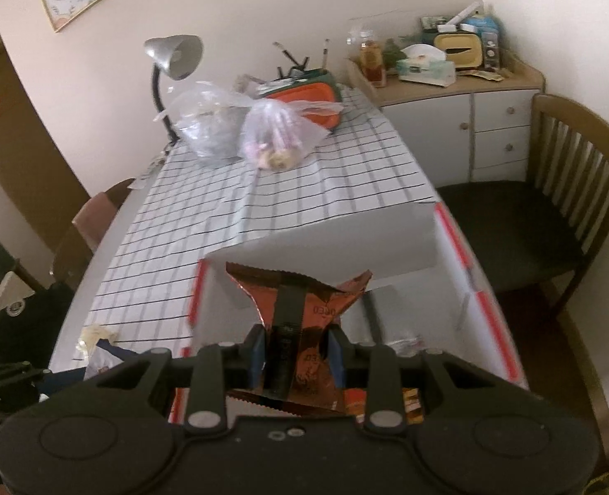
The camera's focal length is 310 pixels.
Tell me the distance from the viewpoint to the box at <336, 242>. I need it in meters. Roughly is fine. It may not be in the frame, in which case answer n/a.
approximately 0.34 meters
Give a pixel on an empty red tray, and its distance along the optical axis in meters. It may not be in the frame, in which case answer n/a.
n/a
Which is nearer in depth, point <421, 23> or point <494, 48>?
point <494, 48>
